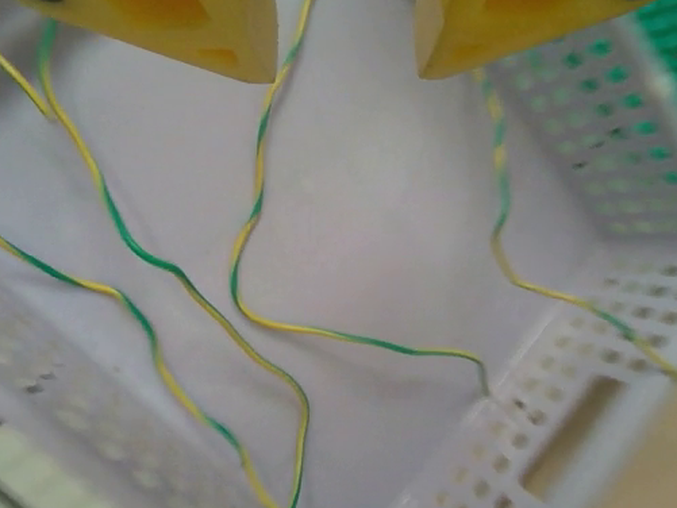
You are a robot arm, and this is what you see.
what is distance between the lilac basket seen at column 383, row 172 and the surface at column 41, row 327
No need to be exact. Roughly 162 millimeters in a straight line.
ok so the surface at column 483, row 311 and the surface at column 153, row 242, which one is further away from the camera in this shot That's the surface at column 483, row 311.
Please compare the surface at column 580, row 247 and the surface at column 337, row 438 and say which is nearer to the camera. The surface at column 337, row 438 is nearer the lens.
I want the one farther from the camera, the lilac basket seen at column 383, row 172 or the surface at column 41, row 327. It would be the lilac basket seen at column 383, row 172.
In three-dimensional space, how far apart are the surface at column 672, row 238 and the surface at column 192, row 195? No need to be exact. The distance is about 247 millimeters.
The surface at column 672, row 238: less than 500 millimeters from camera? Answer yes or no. Yes.
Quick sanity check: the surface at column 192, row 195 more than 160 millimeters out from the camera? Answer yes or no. Yes.
